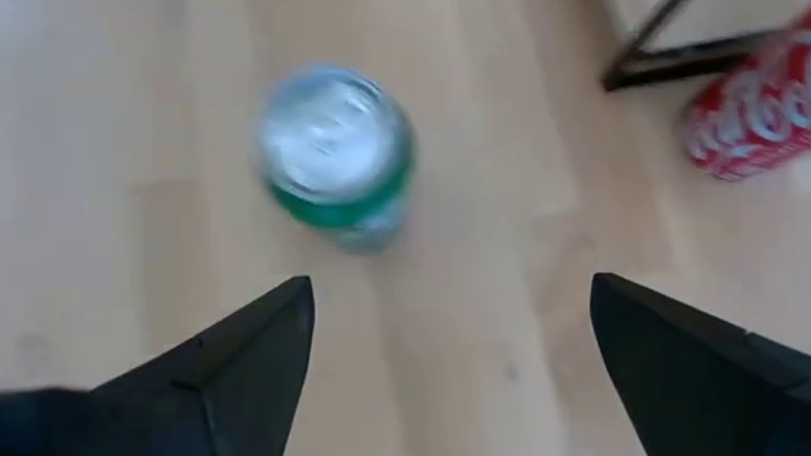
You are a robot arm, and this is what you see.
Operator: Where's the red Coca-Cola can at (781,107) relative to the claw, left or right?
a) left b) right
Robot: b
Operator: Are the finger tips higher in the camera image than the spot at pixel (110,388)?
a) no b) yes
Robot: b
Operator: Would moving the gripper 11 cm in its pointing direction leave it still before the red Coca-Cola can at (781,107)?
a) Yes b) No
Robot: a
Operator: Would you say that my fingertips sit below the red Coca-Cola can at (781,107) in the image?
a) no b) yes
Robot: b
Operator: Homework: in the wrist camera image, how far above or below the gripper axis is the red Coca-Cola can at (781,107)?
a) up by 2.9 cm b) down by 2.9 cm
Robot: a
